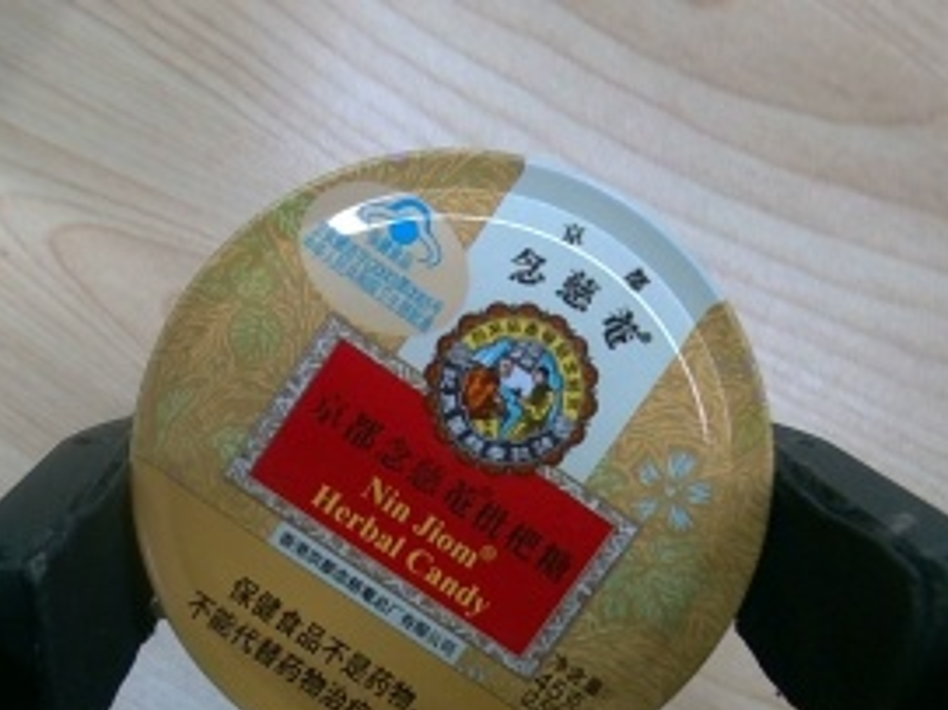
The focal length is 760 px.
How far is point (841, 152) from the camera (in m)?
0.166
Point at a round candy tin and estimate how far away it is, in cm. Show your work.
Location: (453, 428)
Endpoints: (134, 466), (771, 466)
Size in the image = 771 - 134 = 637 px
Physical size ≈ 6.7 cm
Distance = focal length * physical size / size in the image = 760 * 6.7 / 637 = 8.0 cm
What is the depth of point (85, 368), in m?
0.170
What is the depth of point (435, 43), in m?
0.165
